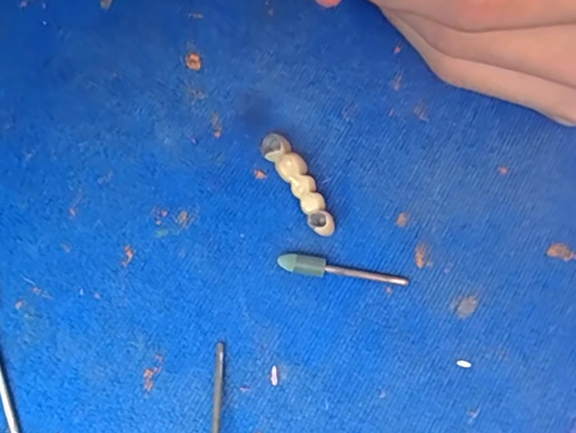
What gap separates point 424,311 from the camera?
0.172 m

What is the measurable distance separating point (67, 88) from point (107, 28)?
1.03 inches

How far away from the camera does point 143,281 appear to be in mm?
172

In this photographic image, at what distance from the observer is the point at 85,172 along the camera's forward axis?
181 millimetres

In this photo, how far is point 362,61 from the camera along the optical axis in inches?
7.68

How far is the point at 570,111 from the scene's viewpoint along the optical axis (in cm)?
16.0

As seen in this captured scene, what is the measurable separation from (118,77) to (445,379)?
14.7cm

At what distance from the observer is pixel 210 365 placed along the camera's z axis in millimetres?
166

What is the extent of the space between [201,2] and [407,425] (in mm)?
160

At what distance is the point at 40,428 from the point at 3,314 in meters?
0.037

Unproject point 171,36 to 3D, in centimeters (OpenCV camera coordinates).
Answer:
(-4.1, -6.4, 19.5)

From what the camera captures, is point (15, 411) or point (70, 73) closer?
point (15, 411)

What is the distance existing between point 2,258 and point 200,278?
0.064 meters

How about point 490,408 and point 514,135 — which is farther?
point 514,135

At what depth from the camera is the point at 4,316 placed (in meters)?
0.168

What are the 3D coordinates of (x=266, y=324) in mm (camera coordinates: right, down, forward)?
(-7, 34, 170)

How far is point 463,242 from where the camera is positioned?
17.8 cm

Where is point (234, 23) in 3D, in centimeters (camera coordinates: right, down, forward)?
(-1.9, -7.0, 19.8)

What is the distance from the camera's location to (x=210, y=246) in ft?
0.576

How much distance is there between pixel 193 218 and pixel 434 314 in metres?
0.083
